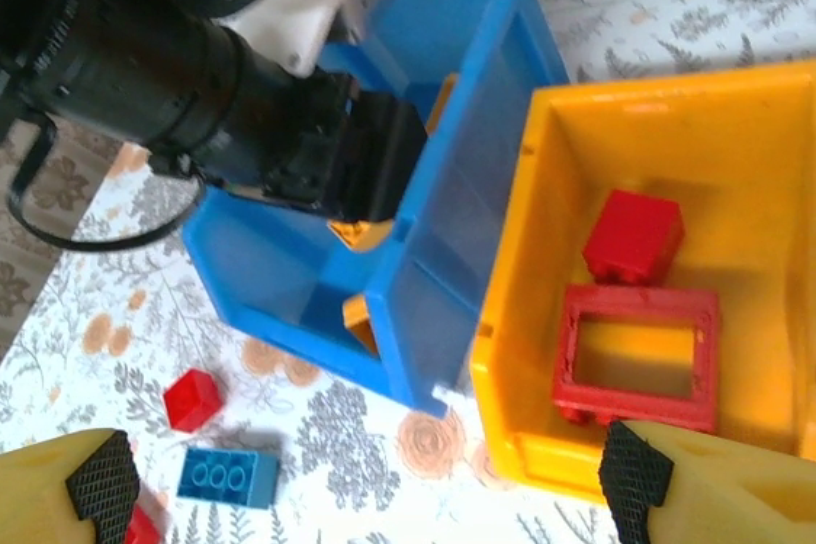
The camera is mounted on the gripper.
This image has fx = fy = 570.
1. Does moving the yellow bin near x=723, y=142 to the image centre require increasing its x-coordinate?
no
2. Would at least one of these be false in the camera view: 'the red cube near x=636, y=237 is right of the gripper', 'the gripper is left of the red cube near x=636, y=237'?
no
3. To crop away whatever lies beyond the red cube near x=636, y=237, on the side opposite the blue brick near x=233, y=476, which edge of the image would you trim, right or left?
right
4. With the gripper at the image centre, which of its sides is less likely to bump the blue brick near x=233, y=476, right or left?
right
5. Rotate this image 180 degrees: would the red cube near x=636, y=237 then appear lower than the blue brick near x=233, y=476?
yes
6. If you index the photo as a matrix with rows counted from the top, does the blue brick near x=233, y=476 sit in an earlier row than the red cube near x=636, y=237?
no
